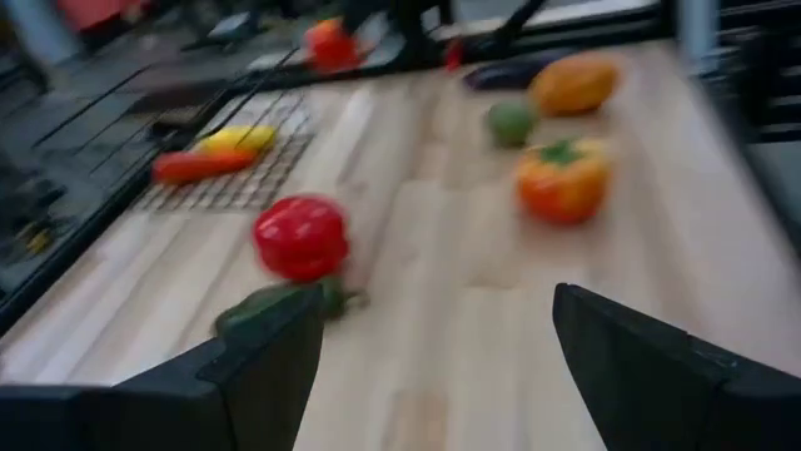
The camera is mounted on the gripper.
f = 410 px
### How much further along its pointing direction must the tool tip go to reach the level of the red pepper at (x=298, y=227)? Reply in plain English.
Still 227 mm.

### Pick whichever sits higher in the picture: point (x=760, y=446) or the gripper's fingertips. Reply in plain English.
The gripper's fingertips are higher in the picture.

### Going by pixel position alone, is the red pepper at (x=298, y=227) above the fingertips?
Yes.

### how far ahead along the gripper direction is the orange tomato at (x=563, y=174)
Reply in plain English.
Around 224 mm to go.

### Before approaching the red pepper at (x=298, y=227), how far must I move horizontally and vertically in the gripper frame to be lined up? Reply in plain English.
Go 100 mm to the left and 60 mm down.

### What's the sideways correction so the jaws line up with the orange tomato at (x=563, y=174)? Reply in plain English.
About 117 mm to the right.

